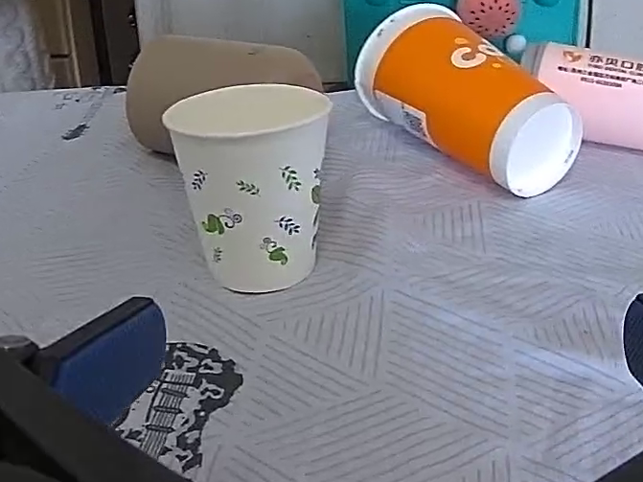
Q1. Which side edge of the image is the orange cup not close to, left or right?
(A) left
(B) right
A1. A

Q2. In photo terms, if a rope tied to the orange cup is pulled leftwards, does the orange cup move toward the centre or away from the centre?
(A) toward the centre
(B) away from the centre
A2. A

